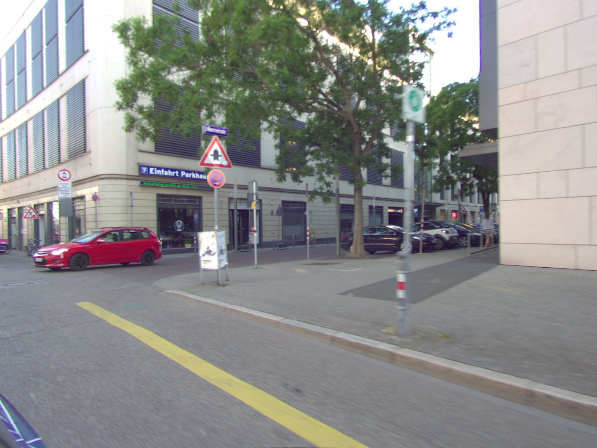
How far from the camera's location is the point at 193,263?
1379 centimetres

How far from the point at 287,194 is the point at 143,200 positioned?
1151 centimetres

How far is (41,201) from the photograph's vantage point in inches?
1044

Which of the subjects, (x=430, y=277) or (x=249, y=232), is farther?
(x=249, y=232)

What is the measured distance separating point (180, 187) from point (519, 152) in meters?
17.6

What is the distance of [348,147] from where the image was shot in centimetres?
1782

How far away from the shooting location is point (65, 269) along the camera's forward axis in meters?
11.8

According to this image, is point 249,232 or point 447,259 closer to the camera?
point 447,259

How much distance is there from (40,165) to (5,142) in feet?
34.2

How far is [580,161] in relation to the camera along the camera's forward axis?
8.81 m

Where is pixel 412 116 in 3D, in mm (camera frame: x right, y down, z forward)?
(1432, -1309, 4662)

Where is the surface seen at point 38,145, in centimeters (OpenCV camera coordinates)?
(-1858, -548, 2653)

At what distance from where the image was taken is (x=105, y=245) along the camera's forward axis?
13468mm

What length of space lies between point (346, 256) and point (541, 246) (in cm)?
573

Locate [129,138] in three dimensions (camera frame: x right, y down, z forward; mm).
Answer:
(-8977, -4418, 19713)

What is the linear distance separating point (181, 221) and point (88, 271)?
11.1 meters

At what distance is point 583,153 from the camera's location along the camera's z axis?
875 centimetres

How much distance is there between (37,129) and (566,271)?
3175 cm

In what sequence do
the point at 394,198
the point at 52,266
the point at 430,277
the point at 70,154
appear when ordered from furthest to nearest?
the point at 394,198, the point at 70,154, the point at 52,266, the point at 430,277

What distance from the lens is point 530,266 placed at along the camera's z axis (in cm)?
823

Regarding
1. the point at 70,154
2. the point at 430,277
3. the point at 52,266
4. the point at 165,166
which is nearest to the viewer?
the point at 430,277

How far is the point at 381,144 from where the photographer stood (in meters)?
16.5

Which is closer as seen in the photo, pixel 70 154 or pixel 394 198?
pixel 70 154
